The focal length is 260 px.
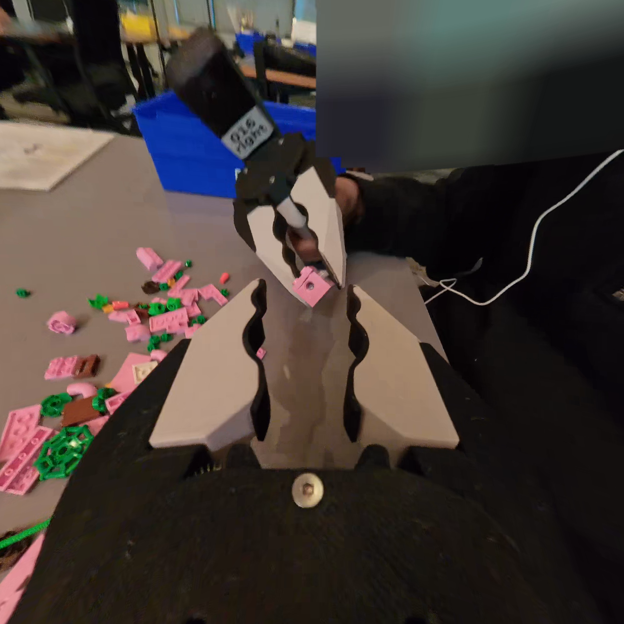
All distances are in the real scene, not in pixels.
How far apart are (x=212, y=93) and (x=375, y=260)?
24.6 cm

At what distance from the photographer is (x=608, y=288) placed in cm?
17.0

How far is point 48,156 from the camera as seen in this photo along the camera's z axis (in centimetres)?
43.4

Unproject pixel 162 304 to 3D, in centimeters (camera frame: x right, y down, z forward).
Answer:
(-13.6, -0.7, 23.7)

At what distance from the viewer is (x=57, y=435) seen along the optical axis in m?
0.156

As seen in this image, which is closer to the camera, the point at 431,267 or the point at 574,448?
the point at 574,448

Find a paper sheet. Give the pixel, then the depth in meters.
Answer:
(44, 155), 0.435 meters

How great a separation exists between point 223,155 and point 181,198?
9.3cm

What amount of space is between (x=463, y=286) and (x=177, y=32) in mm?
5139

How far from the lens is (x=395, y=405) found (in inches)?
2.79

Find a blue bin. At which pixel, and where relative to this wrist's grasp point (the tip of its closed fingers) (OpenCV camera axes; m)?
[189,152], offset (-0.171, -0.209, 0.213)

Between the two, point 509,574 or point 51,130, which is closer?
point 509,574

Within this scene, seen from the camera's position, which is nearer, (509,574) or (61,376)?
(509,574)

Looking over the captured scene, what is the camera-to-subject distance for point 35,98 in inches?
60.64

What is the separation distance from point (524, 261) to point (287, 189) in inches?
8.42

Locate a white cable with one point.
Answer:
[533, 236]

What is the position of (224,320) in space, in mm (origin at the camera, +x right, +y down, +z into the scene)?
(-34, 3, 102)

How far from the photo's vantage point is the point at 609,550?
133 millimetres

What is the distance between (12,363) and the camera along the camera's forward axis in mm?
192

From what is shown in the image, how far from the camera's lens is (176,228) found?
1.124 feet
